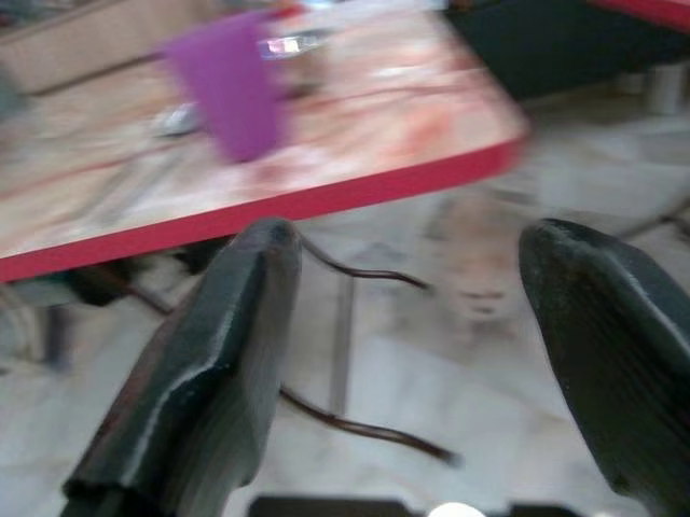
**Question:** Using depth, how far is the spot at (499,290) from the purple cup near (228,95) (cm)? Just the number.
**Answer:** 70.4

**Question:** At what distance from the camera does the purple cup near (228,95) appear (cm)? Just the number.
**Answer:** 26.6

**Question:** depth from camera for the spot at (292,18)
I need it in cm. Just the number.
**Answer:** 90.0

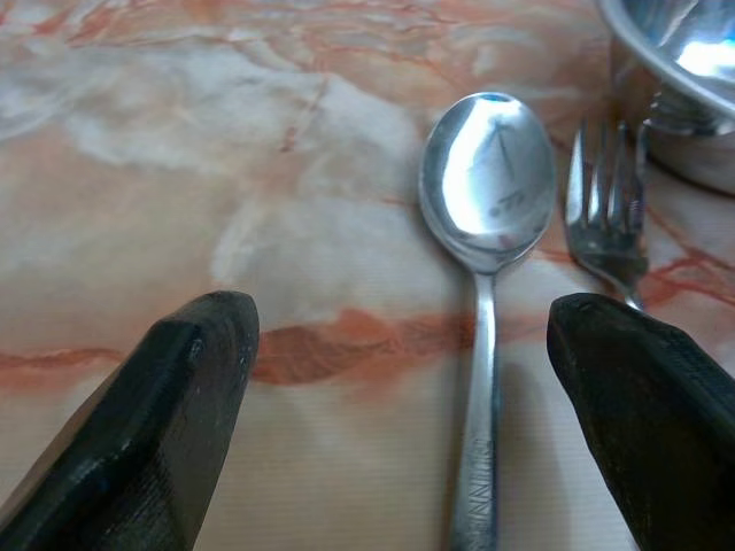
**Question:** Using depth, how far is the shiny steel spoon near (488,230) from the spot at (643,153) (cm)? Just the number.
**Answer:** 6.5

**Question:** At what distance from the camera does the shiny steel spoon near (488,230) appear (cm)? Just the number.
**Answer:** 13.2

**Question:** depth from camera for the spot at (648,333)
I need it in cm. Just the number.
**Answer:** 7.1

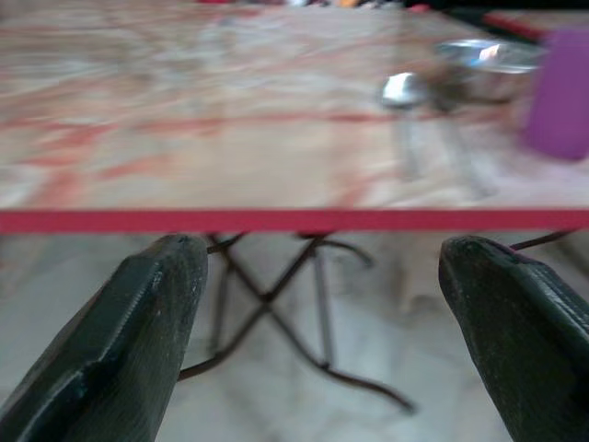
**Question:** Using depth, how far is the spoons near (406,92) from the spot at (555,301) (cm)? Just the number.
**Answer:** 34.5

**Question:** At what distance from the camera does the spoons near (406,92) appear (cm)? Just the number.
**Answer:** 37.3

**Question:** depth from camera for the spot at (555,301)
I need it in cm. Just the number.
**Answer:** 6.4

